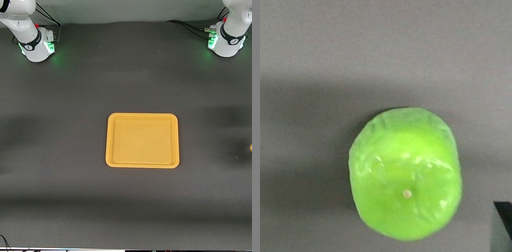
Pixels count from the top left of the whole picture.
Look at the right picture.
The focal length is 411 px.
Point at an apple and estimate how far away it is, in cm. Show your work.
Position in the image: (404, 174)
Opposite edges: (397, 108), (412, 240)
Span in the image = sqrt((412 - 397)^2 + (240 - 108)^2) = 133 px
Real span ≈ 7.5 cm
Distance = focal length * real span / span in the image = 411 * 7.5 / 133 = 23.2 cm
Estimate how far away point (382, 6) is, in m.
0.269
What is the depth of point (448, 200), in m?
0.219
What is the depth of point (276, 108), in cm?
27.7
